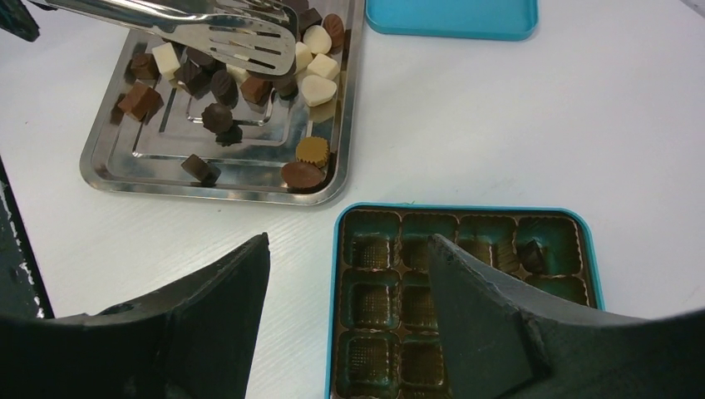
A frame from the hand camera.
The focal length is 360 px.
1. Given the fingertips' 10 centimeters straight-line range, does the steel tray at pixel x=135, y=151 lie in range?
no
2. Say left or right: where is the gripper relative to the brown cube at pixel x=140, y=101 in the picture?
right
